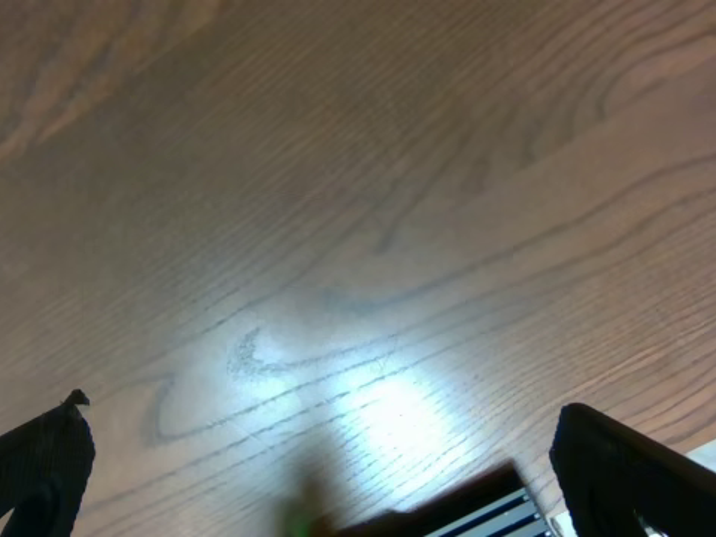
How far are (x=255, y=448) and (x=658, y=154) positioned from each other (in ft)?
1.148

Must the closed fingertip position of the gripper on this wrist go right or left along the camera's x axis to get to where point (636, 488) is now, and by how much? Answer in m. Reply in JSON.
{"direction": "right", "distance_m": 0.049}

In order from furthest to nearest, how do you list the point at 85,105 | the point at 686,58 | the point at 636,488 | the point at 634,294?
the point at 634,294, the point at 686,58, the point at 85,105, the point at 636,488

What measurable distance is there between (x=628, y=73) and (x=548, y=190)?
0.084 meters

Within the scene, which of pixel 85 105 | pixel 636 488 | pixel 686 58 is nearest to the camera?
pixel 636 488

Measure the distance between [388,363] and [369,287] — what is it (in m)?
0.061

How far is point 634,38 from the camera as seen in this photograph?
310 millimetres

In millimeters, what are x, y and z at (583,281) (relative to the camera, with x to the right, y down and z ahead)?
(157, 9, 352)

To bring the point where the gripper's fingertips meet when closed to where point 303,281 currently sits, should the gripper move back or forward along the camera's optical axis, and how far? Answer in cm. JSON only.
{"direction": "forward", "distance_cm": 24.0}

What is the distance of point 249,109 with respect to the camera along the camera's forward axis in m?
0.301

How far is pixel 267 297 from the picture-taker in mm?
335

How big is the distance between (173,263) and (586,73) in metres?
0.294

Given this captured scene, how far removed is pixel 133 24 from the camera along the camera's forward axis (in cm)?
28.1

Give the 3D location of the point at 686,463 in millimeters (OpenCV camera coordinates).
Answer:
(47, 28, 74)

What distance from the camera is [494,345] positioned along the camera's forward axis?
36.0 cm

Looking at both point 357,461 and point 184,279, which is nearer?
point 184,279

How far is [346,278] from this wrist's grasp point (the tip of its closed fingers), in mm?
244

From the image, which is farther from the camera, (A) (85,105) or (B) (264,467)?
(B) (264,467)

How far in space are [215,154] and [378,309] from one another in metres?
0.152

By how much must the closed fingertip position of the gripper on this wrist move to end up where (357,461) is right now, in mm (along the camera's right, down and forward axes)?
(7, 116, 284)

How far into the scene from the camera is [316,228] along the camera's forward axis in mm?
325

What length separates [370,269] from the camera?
0.336 metres

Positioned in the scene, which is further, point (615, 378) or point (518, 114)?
point (615, 378)

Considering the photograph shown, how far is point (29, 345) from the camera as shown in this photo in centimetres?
33.0

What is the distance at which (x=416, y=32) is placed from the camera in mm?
297

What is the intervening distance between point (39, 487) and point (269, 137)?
259mm

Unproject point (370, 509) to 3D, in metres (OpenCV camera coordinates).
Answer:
(0.010, 0.194, 0.392)
